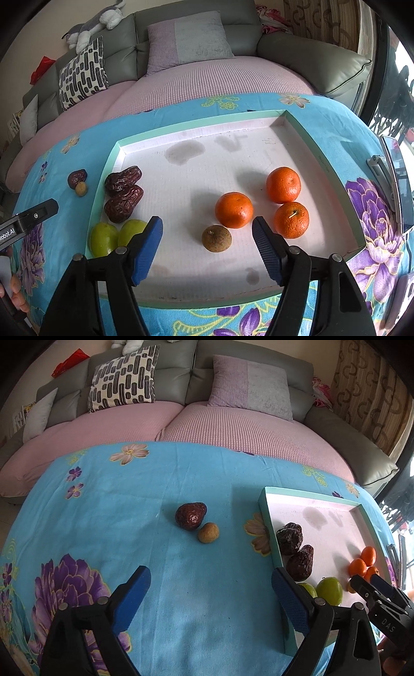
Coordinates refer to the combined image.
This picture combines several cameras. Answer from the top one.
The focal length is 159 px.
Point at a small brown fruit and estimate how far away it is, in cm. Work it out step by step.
Pixel: (216, 238)
Edges: (201, 238), (232, 238)
Apparent size = 232 - 201 = 31 px
True size ≈ 2.6 cm
Depth = focal length · true size / apparent size = 159 · 2.6 / 31 = 13.3 cm
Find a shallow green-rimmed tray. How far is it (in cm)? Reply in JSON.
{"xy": [305, 135], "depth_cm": 18.4}
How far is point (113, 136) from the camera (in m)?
0.291
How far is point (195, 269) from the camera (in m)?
0.131
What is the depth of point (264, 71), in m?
0.397
